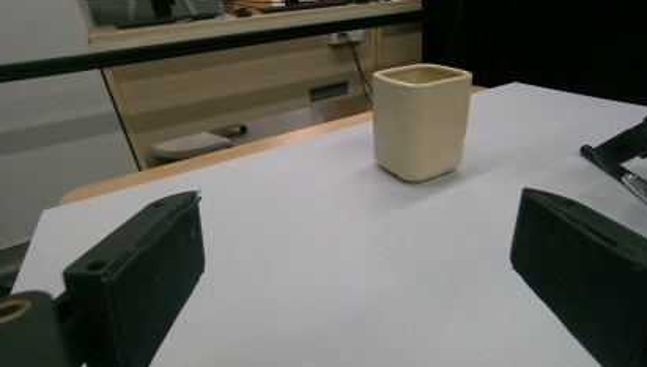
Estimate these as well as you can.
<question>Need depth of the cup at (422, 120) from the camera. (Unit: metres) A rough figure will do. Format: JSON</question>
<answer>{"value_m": 0.33}</answer>
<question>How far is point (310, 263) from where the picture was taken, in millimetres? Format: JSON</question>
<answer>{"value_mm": 275}</answer>
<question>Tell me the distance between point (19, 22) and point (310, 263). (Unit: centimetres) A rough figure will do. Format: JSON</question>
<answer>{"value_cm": 130}</answer>
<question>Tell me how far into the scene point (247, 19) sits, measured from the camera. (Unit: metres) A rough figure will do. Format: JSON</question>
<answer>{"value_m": 1.32}</answer>
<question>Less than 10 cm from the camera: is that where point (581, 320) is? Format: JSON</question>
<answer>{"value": true}</answer>
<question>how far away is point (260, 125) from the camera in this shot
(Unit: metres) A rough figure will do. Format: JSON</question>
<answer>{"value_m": 2.33}</answer>
